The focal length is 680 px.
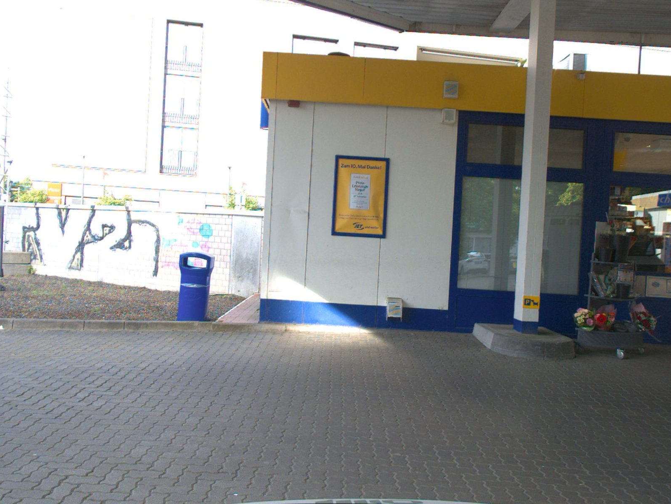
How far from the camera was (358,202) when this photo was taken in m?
9.21

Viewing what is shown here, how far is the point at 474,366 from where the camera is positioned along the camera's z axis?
7360 mm

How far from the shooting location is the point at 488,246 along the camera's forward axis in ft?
30.7

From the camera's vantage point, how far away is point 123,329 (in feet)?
30.2

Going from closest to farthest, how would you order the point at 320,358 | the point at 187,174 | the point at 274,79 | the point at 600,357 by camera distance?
the point at 320,358 < the point at 600,357 < the point at 274,79 < the point at 187,174

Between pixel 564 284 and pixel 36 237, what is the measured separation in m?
14.4

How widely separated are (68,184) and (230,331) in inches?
1272

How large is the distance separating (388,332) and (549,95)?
3.55 m

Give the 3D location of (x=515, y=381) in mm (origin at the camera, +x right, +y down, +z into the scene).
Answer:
(1823, 1246, 6877)

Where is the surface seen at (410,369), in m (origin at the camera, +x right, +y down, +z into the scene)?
(0.80, 1.19, 7.23)

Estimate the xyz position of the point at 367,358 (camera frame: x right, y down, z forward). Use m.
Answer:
(0.36, 1.14, 7.62)

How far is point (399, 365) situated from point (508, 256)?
2.87 metres

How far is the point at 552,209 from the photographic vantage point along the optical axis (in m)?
9.35

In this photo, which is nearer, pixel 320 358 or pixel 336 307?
pixel 320 358

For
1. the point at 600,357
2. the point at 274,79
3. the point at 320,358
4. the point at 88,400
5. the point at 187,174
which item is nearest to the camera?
the point at 88,400

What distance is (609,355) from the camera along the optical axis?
8.19 metres

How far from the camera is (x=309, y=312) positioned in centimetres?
926

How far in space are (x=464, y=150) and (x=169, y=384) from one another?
5047mm

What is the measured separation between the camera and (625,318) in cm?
927

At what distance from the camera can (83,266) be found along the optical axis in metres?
17.0

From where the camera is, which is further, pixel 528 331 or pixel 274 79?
pixel 274 79

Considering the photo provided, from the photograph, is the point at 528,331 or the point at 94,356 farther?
the point at 528,331

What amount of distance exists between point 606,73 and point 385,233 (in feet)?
11.9
